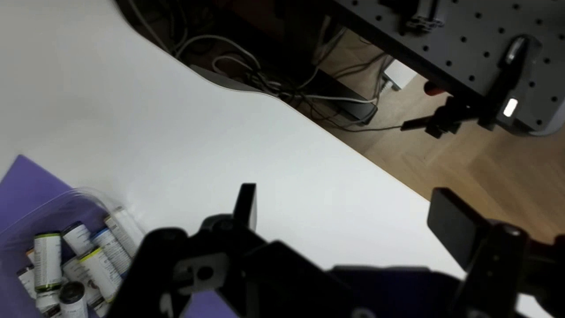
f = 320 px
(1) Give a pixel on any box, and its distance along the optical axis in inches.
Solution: (79, 204), 15.6 inches
